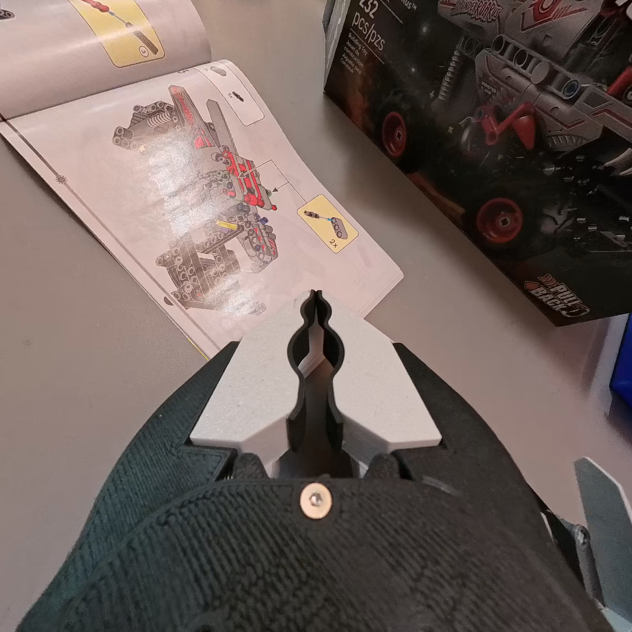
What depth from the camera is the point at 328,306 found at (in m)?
0.12

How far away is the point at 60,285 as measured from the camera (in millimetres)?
120

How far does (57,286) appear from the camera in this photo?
0.394 feet

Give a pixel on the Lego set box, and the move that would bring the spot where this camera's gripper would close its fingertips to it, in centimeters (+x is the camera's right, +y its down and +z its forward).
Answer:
[496,137], offset (10.6, -9.1, 0.4)

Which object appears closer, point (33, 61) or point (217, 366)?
point (217, 366)

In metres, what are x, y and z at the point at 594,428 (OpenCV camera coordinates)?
(0.205, 0.082, 0.195)

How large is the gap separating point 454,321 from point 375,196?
0.347ft

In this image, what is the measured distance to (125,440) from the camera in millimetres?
113

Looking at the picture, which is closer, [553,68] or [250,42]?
[553,68]

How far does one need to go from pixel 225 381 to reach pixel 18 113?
0.574 ft

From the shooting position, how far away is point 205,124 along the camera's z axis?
15.5cm

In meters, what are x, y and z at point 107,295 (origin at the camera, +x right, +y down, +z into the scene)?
(-0.098, -0.010, 0.125)

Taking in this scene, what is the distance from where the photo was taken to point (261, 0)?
213 mm

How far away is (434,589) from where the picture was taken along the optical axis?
40mm

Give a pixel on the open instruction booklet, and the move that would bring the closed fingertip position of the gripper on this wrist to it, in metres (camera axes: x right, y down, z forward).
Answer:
[205, 188], offset (-0.063, -0.058, -0.002)

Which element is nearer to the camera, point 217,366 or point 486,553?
point 486,553

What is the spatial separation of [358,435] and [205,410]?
0.134ft

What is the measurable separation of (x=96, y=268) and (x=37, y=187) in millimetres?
50

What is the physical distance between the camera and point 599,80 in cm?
12.0
